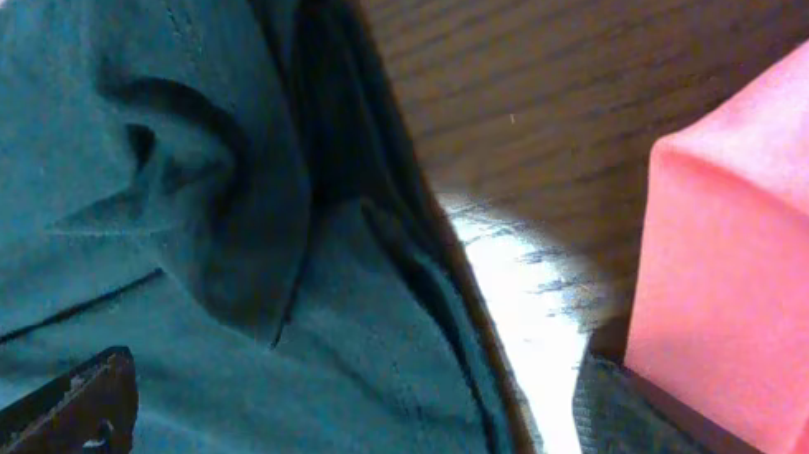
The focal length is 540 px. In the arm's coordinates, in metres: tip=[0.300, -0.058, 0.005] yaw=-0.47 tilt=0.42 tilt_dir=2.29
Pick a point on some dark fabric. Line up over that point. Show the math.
Dark fabric: pixel (98, 198)
Spot straight below the gripper: (385, 348)
Error right in the picture ≈ -0.071 m
Error up in the picture ≈ 0.025 m
Picture right, in the arm's axes = (cos(yaw), sin(yaw)) = (cos(-0.47), sin(-0.47)) = (0.892, -0.453)
Picture up, in the arm's axes = (-sin(yaw), cos(yaw)) = (0.453, 0.892)
Move = error right × picture right + error up × picture up = -0.071 × (0.892, -0.453) + 0.025 × (0.453, 0.892) = (-0.052, 0.054) m
New position = tip + move = (0.300, -0.058) + (-0.052, 0.054) = (0.248, -0.004) m
Distance to move = √((-0.052)² + 0.054²) = 0.075 m
Already lined up (within 0.02 m)? 0.075 ≥ 0.02, so no
